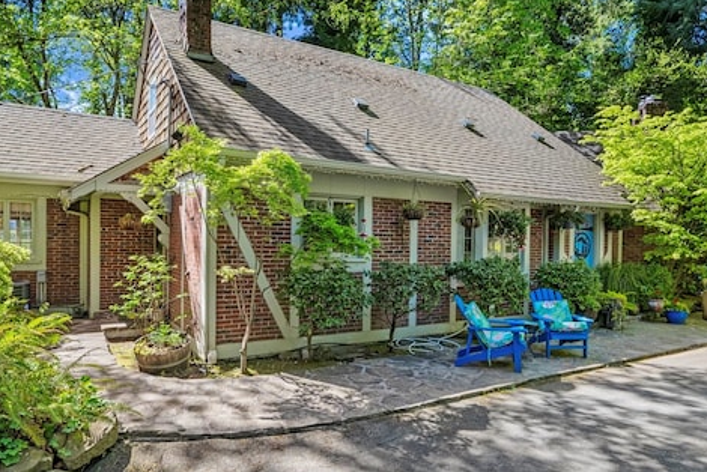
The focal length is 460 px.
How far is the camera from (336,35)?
70.9ft

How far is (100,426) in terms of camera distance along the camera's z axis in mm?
3950

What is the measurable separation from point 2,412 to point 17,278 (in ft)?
23.3

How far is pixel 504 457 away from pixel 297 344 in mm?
3849

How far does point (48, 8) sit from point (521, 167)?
61.1 feet

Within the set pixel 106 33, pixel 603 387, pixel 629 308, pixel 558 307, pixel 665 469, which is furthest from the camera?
pixel 106 33

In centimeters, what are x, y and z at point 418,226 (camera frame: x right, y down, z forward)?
(119, -18, 859)

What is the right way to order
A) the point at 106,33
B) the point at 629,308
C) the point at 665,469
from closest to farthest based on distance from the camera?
1. the point at 665,469
2. the point at 629,308
3. the point at 106,33

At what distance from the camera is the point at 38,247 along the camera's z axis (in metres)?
9.40

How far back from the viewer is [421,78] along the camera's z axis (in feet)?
45.2

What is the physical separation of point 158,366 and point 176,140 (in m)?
3.76

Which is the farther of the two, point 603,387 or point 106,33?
point 106,33

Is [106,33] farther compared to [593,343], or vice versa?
[106,33]

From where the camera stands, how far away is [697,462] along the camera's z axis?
13.8ft

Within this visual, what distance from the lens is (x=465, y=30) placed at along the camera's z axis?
18.3 meters

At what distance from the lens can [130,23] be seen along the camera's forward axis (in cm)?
1874

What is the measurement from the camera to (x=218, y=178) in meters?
5.43

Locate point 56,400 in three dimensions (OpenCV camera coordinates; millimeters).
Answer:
(-2572, 1423, 3913)

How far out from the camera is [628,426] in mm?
5000

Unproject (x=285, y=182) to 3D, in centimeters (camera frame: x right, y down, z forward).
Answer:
(-85, -66, 569)

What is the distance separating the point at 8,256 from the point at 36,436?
70.5 inches

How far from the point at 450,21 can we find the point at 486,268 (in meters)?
13.8

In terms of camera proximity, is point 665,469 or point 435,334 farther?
point 435,334
